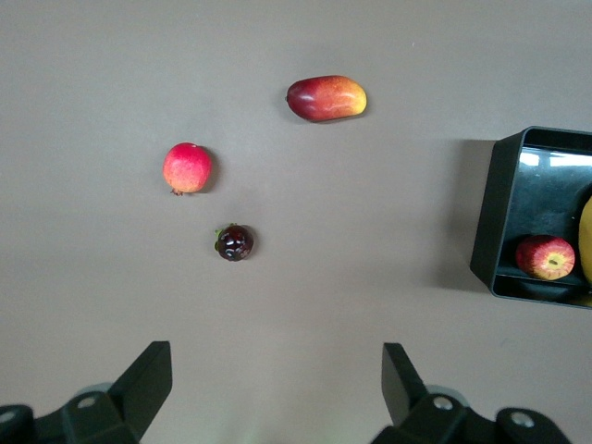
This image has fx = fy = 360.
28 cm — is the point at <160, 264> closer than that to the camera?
No.
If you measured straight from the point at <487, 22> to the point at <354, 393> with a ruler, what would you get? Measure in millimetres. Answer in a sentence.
Measured point to point, the point at <487, 22> and the point at <354, 393> are 662 mm apart.
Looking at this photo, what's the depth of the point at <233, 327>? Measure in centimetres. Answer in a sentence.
The z-distance from the camera to the point at <233, 327> is 65.7 cm.
